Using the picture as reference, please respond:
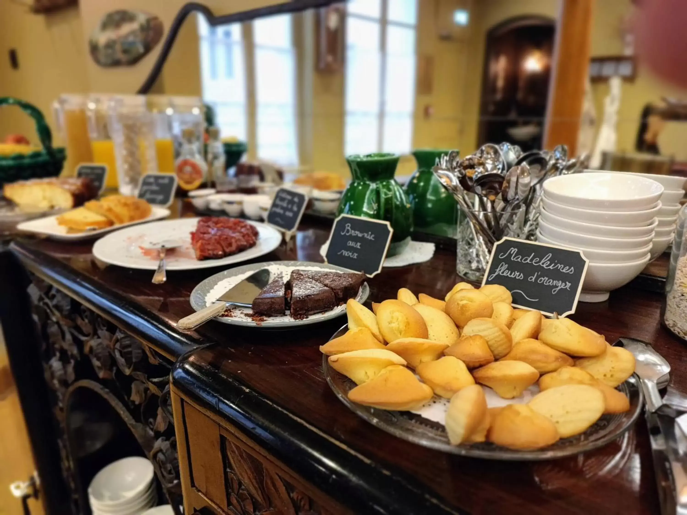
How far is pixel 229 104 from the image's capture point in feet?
11.4

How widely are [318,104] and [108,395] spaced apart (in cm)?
329

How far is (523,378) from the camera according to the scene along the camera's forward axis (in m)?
0.42

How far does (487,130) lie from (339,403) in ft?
15.2

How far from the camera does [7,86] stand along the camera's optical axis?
3188 millimetres

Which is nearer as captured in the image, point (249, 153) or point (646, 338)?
point (646, 338)

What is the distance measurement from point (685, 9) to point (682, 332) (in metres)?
2.32

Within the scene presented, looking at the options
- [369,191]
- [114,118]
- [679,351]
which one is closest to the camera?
[679,351]

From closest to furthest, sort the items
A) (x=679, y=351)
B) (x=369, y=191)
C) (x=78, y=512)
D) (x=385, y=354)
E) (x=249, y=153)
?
1. (x=385, y=354)
2. (x=679, y=351)
3. (x=369, y=191)
4. (x=78, y=512)
5. (x=249, y=153)

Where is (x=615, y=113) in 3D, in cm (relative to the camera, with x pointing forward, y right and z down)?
(346, 194, -103)

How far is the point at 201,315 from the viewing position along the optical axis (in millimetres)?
580

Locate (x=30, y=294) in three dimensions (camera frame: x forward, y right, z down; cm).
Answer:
(109, -70, 8)

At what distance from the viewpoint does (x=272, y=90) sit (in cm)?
363

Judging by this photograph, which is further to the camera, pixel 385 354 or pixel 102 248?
pixel 102 248

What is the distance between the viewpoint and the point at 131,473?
1.25 metres

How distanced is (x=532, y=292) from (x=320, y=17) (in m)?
3.54

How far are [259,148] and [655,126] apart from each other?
9.33 feet

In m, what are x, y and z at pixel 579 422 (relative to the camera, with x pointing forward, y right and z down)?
(0.38, 0.18, 0.13)

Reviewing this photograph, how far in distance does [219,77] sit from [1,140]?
4.67ft

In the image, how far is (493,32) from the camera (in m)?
5.08

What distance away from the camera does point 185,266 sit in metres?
0.83

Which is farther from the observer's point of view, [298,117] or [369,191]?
[298,117]

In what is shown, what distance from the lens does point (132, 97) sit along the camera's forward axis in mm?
1679
